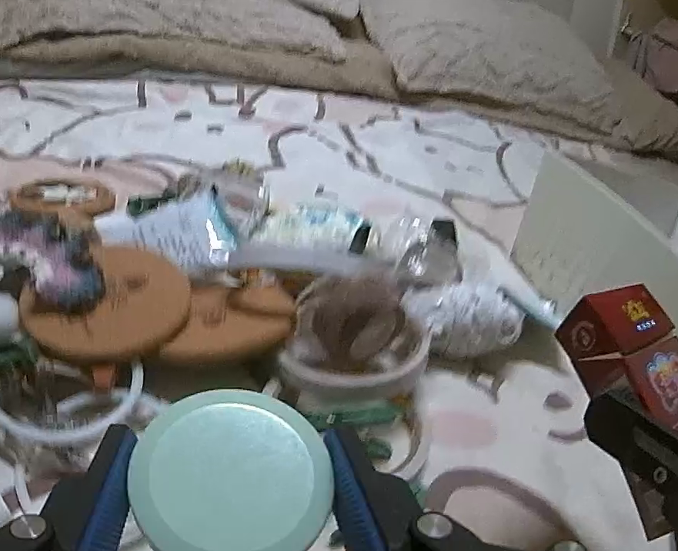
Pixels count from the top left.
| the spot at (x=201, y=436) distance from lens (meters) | 0.101 |
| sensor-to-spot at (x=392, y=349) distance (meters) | 0.253 |
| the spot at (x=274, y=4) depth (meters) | 0.838 |
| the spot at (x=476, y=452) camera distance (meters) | 0.238 |
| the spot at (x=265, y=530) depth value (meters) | 0.091 |
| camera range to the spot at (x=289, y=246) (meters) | 0.243 |
